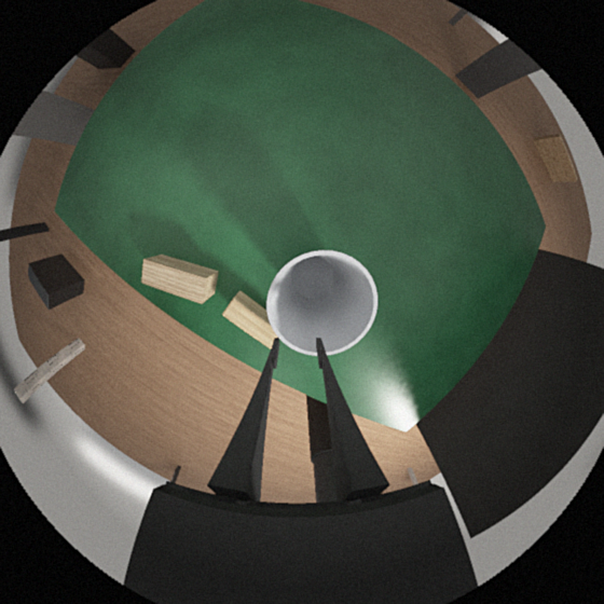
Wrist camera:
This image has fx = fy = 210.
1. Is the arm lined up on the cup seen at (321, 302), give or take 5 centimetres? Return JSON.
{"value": true}
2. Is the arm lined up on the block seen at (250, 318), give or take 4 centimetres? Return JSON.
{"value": false}
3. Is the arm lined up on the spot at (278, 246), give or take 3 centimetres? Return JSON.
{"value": false}
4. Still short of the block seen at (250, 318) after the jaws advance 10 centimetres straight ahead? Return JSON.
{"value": false}
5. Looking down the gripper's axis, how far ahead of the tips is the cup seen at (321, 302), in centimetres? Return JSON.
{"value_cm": 8.6}
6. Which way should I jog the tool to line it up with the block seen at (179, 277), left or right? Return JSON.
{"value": "left"}
